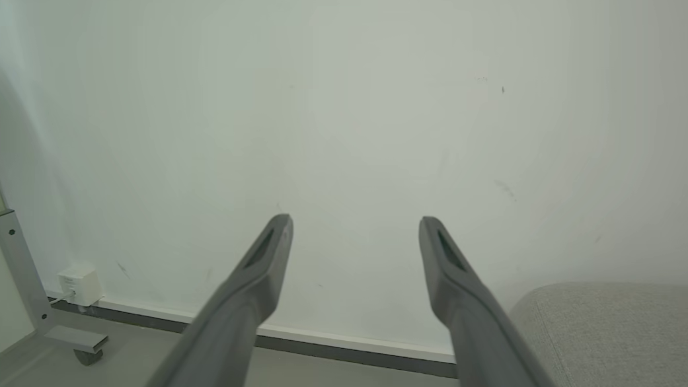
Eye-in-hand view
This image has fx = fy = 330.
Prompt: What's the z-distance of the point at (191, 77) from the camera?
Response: The depth is 63.8 cm.

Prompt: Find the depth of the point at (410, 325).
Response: The depth is 67.4 cm.

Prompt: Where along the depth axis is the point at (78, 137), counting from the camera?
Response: The camera is 75.9 cm from the point at (78, 137).

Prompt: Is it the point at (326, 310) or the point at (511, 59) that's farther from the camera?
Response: I think the point at (326, 310).

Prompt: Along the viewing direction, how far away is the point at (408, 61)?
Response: Its depth is about 52.4 cm.

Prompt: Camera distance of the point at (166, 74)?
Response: I'd say 65.1 cm.

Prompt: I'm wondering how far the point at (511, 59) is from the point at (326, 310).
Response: Around 60.4 cm, point to point.

